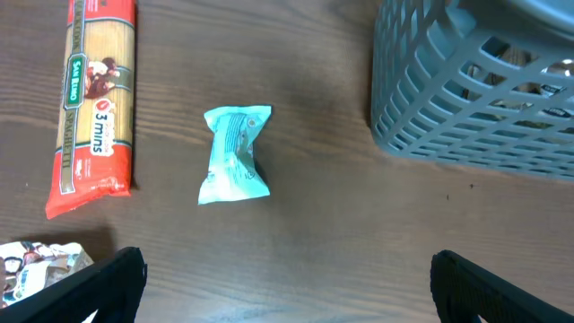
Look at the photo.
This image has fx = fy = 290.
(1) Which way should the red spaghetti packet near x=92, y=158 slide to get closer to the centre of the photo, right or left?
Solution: Right.
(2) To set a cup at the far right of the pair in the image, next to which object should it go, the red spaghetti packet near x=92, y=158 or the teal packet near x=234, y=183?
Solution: The teal packet.
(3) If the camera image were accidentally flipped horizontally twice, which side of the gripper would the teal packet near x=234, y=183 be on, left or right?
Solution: Left.
